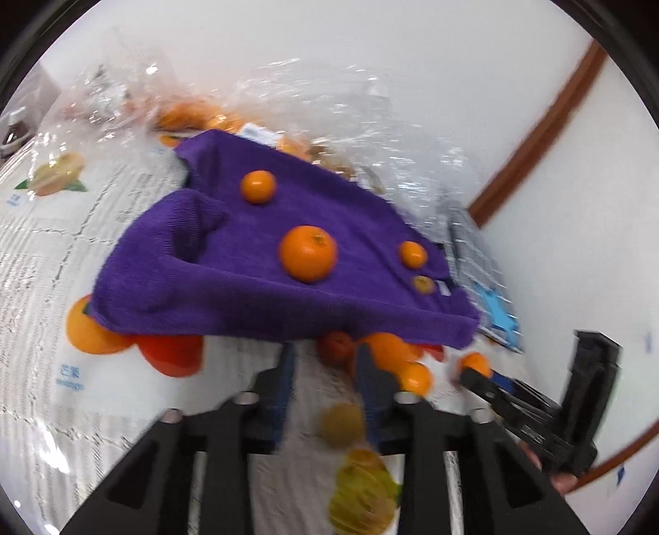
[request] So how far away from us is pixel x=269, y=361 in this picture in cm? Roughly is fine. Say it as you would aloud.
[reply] Fourteen centimetres
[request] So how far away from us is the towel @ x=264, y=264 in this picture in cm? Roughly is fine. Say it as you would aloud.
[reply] Eighteen centimetres
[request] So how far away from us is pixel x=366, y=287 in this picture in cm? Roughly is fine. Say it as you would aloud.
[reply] Twenty-four centimetres
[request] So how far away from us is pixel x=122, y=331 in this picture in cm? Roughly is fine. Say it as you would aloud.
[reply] Nine centimetres
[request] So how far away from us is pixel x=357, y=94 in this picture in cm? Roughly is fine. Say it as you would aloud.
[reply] Thirty-four centimetres
